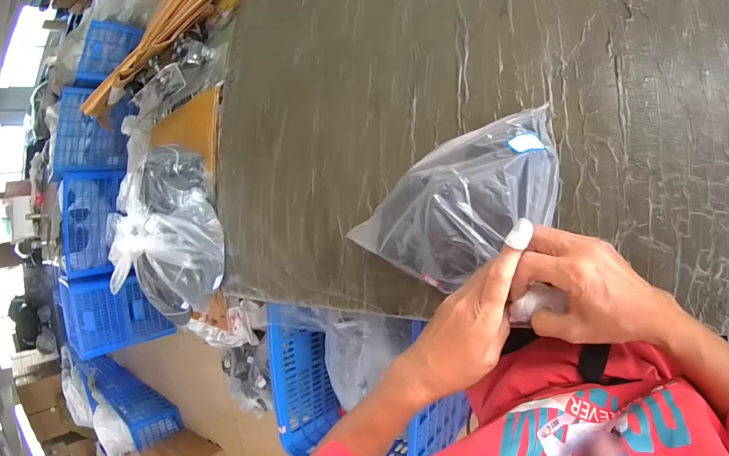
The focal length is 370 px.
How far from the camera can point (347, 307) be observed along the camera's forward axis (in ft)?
1.598

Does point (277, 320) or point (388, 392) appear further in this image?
point (277, 320)

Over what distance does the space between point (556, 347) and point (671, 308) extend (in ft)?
0.642

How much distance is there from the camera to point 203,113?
694 mm

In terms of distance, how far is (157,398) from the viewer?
253.6cm

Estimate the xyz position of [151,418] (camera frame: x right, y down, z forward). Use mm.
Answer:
(-1749, 1366, 2262)

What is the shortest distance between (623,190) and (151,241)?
2.279 ft

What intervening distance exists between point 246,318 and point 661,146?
102.0 centimetres

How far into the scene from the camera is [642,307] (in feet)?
0.669

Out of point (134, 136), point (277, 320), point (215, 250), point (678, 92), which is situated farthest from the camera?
point (134, 136)

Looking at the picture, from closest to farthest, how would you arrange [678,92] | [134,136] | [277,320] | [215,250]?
[678,92] → [215,250] → [277,320] → [134,136]

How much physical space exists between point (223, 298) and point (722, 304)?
2.519 feet

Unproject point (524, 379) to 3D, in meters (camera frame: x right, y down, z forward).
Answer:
(0.172, 0.167, 0.356)

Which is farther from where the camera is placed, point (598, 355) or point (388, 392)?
point (598, 355)

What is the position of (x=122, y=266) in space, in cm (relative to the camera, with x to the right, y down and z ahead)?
(-44.9, 5.5, 57.1)

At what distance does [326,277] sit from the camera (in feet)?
1.659

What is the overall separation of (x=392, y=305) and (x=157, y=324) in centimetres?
217.5

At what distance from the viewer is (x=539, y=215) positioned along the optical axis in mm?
312

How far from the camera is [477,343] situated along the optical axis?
26.3 centimetres

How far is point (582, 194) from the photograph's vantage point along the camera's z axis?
13.13 inches

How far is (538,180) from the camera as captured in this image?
12.20 inches

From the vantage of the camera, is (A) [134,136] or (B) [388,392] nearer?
(B) [388,392]

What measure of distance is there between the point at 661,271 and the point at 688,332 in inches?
4.62
